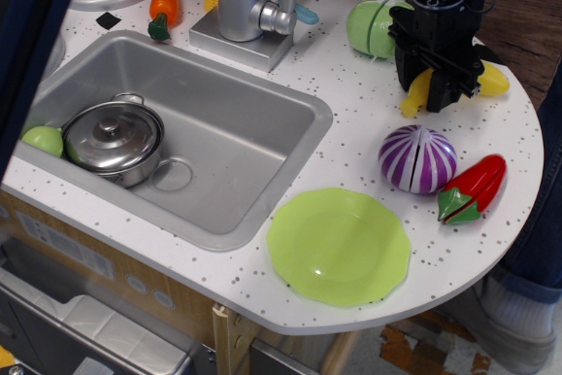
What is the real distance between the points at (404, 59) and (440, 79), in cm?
4.5
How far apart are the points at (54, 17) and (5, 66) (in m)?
0.019
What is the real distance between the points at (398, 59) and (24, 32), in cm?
40.2
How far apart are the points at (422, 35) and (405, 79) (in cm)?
6.5
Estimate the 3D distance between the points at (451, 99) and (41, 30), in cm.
41.1
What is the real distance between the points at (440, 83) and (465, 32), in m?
0.043
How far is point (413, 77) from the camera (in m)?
0.530
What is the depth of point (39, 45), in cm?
16.4
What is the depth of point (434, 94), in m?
0.489
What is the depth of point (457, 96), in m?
0.502
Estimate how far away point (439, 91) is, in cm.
47.9
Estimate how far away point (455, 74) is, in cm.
46.3
